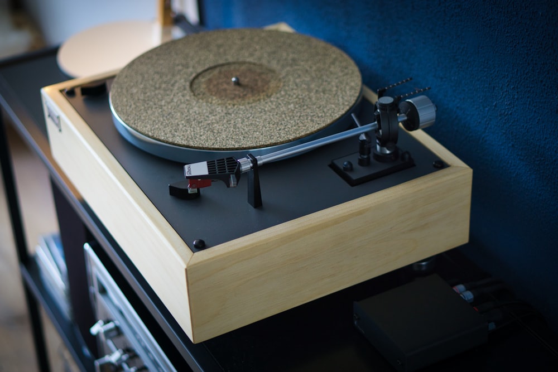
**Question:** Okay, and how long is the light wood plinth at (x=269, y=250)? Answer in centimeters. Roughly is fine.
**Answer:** about 40 cm

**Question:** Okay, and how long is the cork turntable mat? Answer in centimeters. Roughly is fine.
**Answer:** about 31 cm

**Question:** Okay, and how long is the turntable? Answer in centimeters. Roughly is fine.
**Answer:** about 48 cm

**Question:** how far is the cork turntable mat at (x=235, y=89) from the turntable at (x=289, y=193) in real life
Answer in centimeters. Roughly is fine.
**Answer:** about 20 cm

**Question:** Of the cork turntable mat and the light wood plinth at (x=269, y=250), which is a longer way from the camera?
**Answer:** the cork turntable mat

